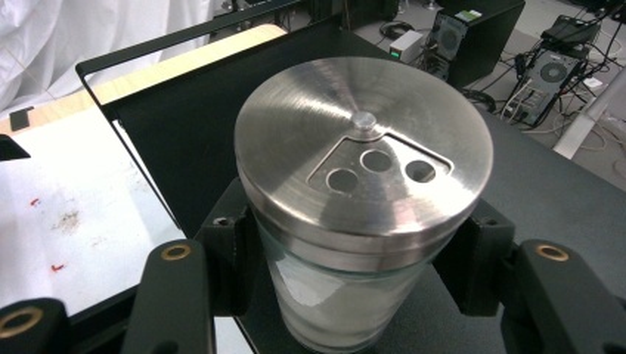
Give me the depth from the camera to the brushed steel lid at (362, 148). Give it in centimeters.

4.8 centimetres.

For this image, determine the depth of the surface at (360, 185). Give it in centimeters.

4.4 centimetres.

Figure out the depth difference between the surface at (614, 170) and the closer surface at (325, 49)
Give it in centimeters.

105.4 centimetres.

